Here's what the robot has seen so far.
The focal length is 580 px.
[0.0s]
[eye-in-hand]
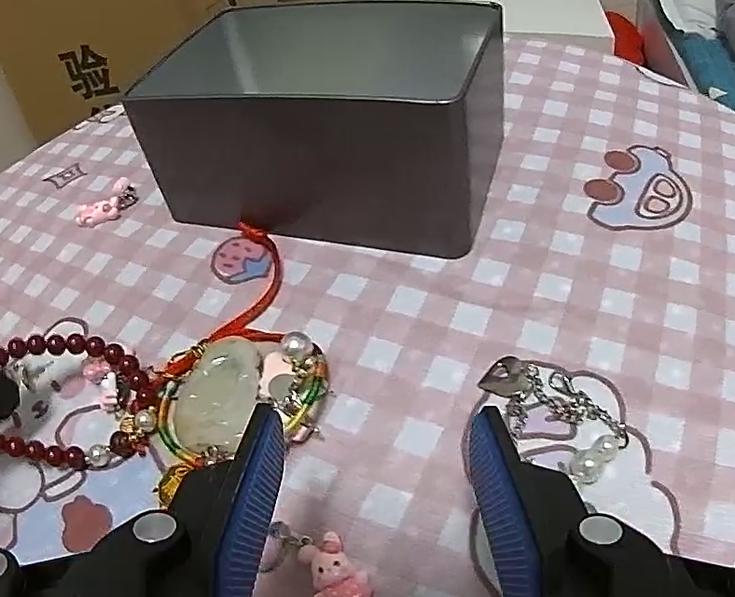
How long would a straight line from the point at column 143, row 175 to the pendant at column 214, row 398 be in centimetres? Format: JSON {"result_cm": 16}
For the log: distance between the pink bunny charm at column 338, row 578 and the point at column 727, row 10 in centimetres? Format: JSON {"result_cm": 114}
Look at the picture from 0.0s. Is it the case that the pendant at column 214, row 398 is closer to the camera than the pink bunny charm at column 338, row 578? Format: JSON {"result": false}
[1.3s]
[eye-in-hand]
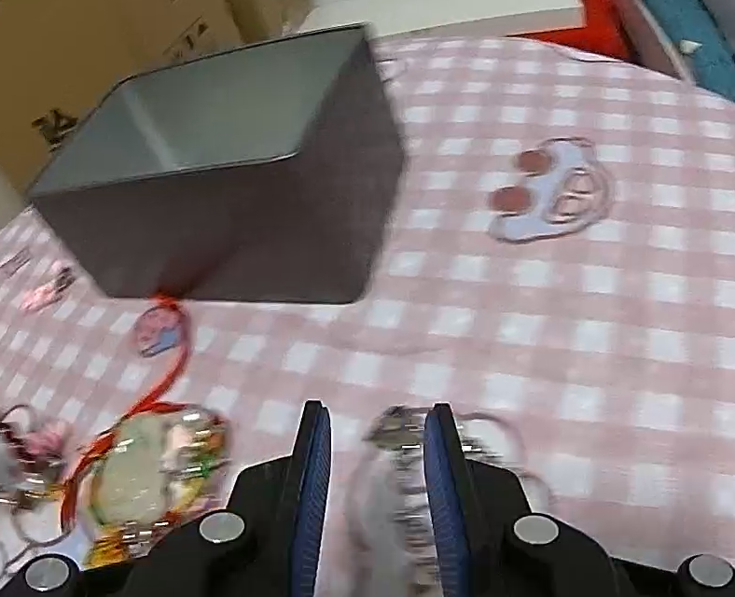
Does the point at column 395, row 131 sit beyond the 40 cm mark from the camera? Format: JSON {"result": false}
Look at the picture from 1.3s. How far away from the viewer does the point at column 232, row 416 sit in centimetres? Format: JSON {"result_cm": 20}
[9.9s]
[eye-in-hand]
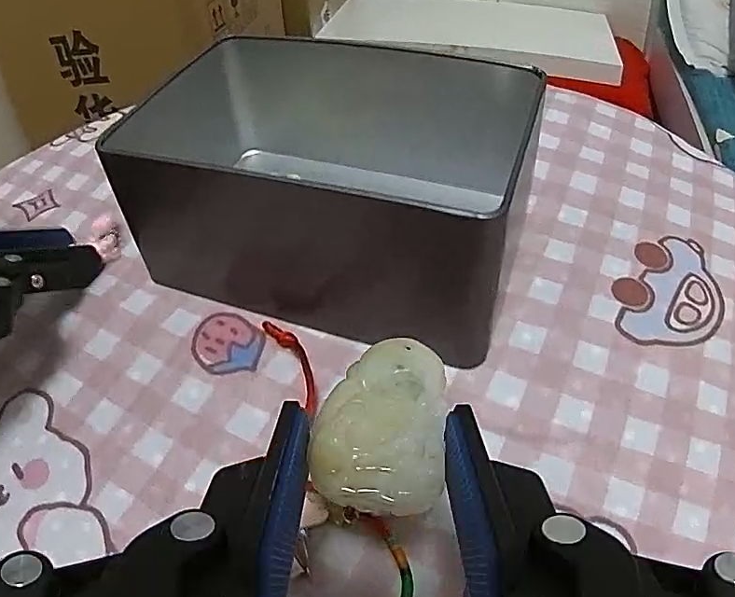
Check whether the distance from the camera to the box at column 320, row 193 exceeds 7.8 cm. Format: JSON {"result": true}
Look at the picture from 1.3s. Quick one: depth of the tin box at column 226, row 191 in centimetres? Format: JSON {"result_cm": 18}
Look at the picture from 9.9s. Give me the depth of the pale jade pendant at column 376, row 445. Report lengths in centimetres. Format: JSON {"result_cm": 12}
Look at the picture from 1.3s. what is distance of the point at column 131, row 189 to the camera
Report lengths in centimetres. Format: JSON {"result_cm": 19}
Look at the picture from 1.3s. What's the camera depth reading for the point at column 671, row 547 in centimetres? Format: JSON {"result_cm": 13}
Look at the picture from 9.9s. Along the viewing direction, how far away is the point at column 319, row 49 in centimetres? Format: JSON {"result_cm": 23}
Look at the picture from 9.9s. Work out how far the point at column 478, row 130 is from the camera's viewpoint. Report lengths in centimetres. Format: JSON {"result_cm": 23}
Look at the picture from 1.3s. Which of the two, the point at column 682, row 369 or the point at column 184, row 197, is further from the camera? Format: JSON {"result": "point at column 184, row 197"}
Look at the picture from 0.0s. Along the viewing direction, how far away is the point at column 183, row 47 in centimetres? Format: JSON {"result_cm": 24}
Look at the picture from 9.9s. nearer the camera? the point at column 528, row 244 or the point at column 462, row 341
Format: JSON {"result": "point at column 462, row 341"}
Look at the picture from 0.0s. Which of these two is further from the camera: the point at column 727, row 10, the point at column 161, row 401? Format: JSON {"result": "point at column 727, row 10"}
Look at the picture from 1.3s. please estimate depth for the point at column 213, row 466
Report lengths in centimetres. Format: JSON {"result_cm": 18}
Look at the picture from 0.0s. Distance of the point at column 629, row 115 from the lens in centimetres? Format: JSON {"result_cm": 27}
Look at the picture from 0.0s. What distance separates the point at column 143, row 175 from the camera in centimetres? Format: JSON {"result_cm": 29}
